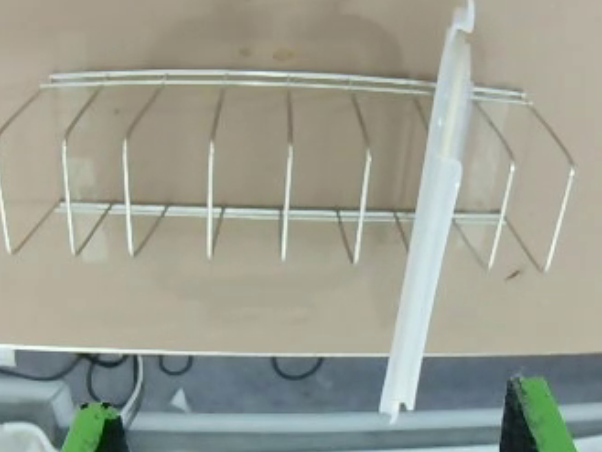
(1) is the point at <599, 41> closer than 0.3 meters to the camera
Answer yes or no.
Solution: no
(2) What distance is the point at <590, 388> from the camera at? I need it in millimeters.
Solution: 1704
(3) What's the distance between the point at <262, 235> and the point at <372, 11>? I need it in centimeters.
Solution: 16.2
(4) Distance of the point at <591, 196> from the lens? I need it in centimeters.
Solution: 43.6
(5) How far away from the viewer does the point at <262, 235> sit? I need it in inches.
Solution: 17.4
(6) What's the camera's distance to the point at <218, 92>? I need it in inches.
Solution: 15.7
